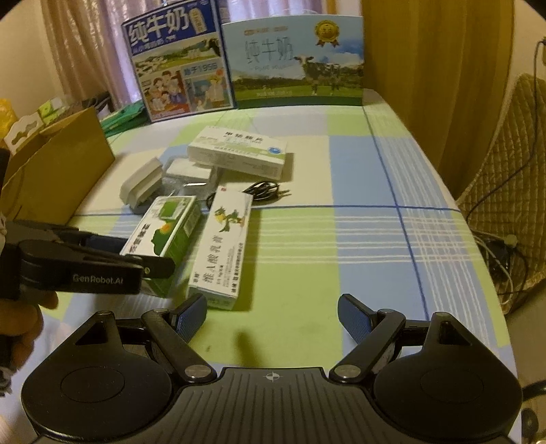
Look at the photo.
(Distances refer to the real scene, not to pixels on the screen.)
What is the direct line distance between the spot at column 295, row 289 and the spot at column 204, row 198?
The distance is about 16.2 centimeters.

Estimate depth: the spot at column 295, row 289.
21.9 centimeters or so.

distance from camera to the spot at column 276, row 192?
I'd estimate 29.5 centimeters.

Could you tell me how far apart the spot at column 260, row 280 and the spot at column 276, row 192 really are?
I'd say 11.4 centimeters.

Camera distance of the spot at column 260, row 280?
Roughly 22.8 centimeters from the viewpoint.

